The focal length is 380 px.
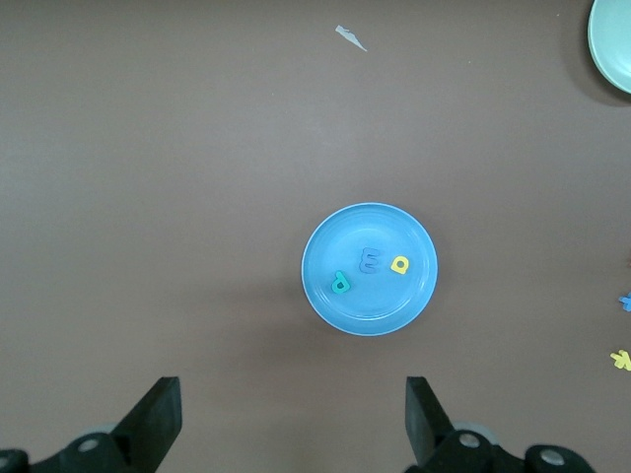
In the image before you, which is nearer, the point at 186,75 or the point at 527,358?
the point at 186,75

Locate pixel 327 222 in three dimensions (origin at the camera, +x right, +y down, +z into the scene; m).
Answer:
(0.013, -0.027, 0.549)

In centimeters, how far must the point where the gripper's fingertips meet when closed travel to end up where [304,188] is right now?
42.3

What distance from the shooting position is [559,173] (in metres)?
0.560

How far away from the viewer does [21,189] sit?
56.6 cm

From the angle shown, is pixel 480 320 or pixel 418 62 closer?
pixel 418 62

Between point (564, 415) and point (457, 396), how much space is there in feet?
0.572

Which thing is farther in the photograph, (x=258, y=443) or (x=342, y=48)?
(x=258, y=443)

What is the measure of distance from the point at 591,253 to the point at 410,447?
412 mm

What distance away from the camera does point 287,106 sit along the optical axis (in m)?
0.550

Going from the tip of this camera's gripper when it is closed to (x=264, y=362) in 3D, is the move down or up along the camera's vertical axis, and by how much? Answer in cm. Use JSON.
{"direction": "down", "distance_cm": 12.7}

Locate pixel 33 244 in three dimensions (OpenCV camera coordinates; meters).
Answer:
(-0.434, 0.006, 0.576)

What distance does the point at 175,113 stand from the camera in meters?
0.552

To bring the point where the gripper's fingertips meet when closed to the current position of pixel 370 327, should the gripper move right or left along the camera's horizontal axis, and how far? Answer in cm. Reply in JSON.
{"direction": "right", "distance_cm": 8.7}

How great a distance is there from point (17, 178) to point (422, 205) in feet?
1.983

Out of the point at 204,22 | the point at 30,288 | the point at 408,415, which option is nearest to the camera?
the point at 408,415

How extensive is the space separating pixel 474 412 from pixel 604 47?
22.32 inches

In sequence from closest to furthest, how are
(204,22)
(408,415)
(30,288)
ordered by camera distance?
(408,415), (204,22), (30,288)

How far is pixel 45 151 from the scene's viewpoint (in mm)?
559

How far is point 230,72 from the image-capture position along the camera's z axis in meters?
0.545

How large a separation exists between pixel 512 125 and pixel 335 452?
0.573 meters

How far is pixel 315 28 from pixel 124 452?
1.848ft

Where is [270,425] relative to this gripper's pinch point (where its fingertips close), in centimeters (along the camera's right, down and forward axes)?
(-6.6, 23.2, 44.3)

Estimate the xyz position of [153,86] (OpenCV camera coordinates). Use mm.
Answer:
(-238, -223, 548)

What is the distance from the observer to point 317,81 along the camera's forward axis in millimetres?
546

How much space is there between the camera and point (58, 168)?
0.562 metres

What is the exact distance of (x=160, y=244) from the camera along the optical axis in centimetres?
57.5
